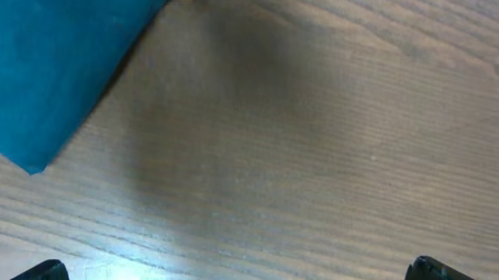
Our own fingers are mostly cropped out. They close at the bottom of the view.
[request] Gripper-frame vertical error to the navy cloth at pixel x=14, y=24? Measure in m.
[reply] Go 0.053 m up.
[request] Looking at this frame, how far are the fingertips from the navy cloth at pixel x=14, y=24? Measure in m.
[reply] The gap is 0.157 m.
